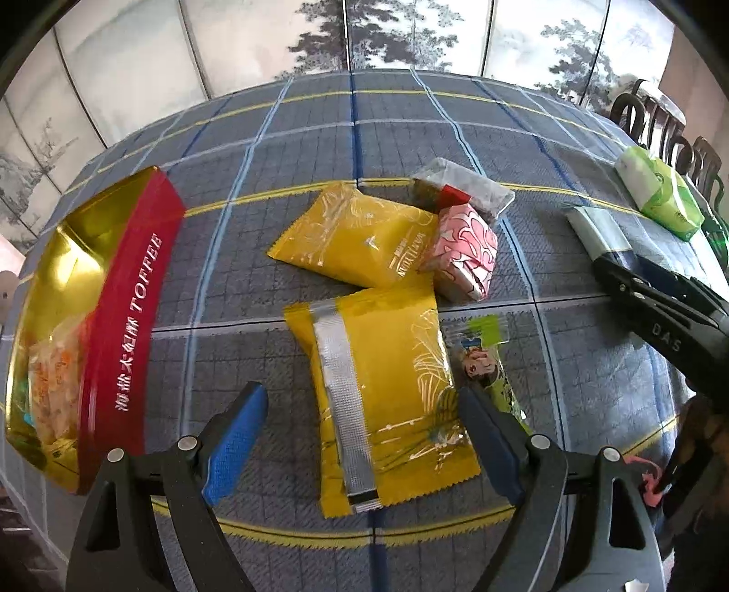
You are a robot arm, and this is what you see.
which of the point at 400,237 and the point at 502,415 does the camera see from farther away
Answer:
the point at 400,237
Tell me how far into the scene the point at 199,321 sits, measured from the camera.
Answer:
about 14.7 centimeters
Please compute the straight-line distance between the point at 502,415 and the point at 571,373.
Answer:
about 8.3 centimeters
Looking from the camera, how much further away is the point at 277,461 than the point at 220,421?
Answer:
about 3.2 centimeters
